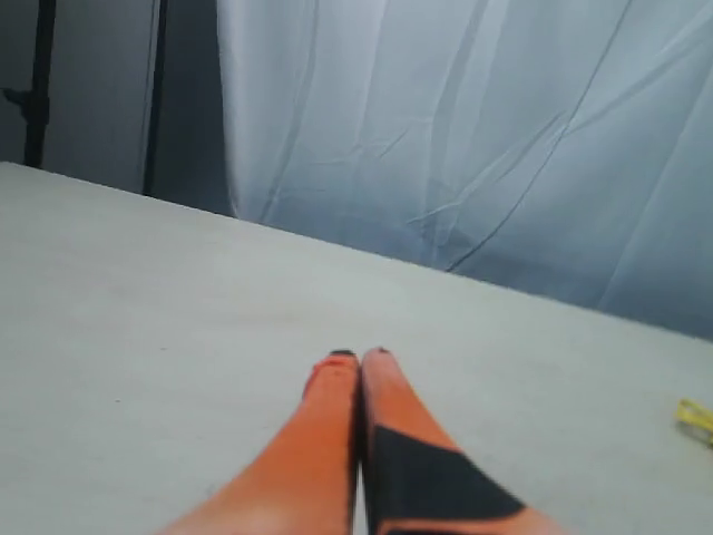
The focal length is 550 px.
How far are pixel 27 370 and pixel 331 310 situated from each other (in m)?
0.265

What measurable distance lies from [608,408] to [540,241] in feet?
1.018

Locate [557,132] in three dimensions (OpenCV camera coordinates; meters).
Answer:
(0.267, -0.146, 0.725)

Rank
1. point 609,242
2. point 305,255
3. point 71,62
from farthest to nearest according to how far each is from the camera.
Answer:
point 71,62
point 609,242
point 305,255

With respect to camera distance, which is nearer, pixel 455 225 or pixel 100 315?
pixel 100 315

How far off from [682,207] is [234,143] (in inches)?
24.18

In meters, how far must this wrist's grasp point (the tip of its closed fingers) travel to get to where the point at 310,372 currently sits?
0.342

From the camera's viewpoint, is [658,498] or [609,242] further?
[609,242]

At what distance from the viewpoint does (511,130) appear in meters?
0.727

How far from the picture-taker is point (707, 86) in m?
0.694

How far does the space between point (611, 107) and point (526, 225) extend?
7.29 inches

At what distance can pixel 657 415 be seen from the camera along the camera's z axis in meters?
0.533

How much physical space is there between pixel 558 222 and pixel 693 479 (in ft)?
1.275

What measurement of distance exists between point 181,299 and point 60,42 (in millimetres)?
682

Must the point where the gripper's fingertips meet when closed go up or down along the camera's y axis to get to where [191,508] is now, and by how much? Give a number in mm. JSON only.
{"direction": "down", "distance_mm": 120}

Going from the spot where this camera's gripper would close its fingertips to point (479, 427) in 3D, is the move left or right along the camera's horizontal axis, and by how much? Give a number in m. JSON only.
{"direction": "right", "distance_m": 0.100}

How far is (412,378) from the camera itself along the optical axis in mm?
484

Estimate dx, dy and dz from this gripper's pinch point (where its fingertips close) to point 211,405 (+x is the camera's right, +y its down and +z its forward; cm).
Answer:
(-10.4, 8.3, 27.2)

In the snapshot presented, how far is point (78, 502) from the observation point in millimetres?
301

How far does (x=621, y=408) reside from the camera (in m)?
0.527

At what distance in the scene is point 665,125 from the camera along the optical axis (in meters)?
0.715

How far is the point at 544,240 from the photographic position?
78.6 centimetres

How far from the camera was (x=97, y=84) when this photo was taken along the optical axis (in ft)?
3.203

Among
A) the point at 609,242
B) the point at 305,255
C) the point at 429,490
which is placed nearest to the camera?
the point at 429,490

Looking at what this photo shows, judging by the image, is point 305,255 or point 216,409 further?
point 305,255

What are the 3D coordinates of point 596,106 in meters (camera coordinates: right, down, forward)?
(0.310, -0.175, 0.709)

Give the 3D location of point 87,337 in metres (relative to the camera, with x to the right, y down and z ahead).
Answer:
(-0.204, 0.072, 0.424)
